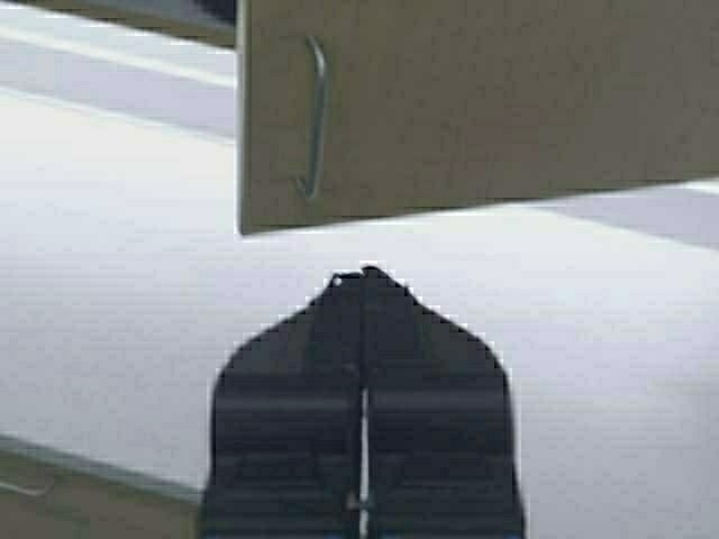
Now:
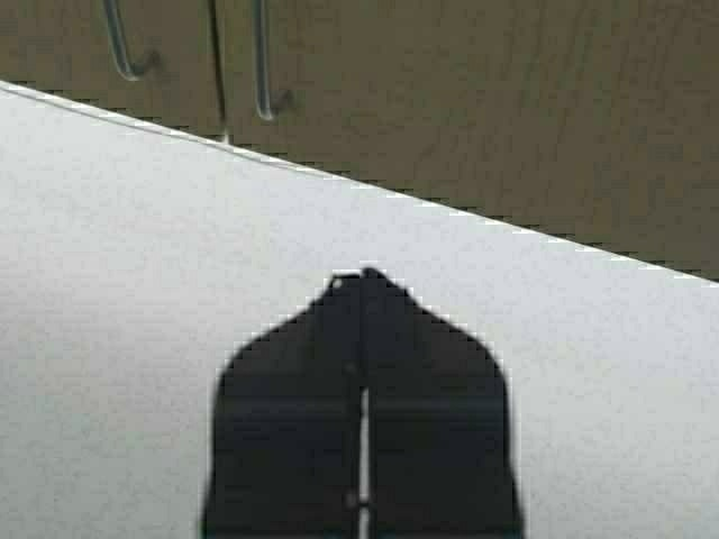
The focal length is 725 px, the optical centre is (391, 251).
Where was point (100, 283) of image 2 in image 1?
[143, 229]
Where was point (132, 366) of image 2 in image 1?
[177, 282]
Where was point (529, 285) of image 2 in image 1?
[470, 227]
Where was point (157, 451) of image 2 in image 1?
[205, 335]
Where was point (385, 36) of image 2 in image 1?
out of view
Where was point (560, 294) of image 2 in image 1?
[493, 233]
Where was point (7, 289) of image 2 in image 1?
[70, 233]
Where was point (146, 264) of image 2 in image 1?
[177, 216]
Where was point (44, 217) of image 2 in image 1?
[90, 185]
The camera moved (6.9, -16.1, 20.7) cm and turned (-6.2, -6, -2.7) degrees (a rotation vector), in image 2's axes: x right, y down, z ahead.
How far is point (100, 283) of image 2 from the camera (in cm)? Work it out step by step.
Same point in image 1: (143, 229)
Lens distortion: small
Corrected for the turn = (143, 229) rotated by (6.2, 6, 2.7) degrees = (226, 142)
Parallax in y = 142 - 283 = -141 px
Pixels from centre = 142 - 251 = -109 px
Depth = (focal length * move down - pixels from centre * move ahead) / parallax = (725 * (-16.1) - (-109) * 20.7) / (-141) = (-11672.5 - (-2256.3)) / (-141) = -9416.2 / (-141) = 66.8 cm
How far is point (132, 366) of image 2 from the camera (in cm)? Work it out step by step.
Same point in image 1: (177, 282)
Lens distortion: small
Corrected for the turn = (177, 282) rotated by (6.2, 6, 2.7) degrees = (258, 195)
Parallax in y = 195 - 366 = -171 px
Pixels from centre = 195 - 251 = -56 px
Depth = (focal length * move down - pixels from centre * move ahead) / parallax = (725 * (-16.1) - (-56) * 20.7) / (-171) = (-11672.5 - (-1159.2)) / (-171) = -10513.3 / (-171) = 61.5 cm
